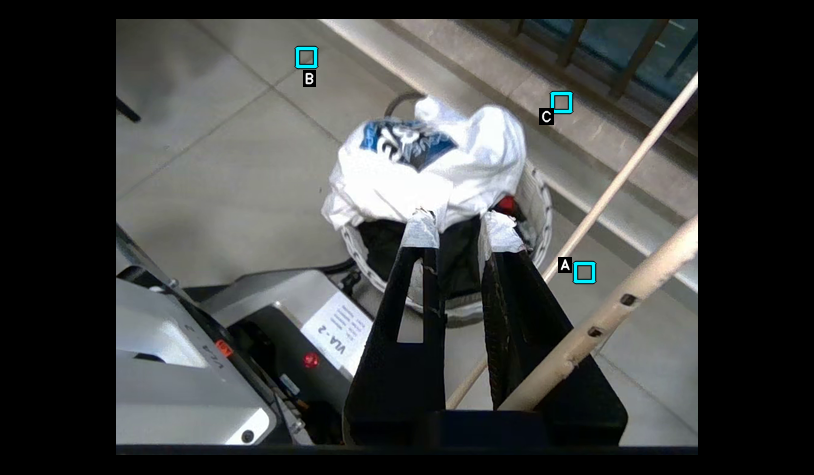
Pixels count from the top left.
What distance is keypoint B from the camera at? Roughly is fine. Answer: 1284 mm
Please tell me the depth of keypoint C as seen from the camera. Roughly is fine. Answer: 826 mm
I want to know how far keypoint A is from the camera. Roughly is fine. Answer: 971 mm
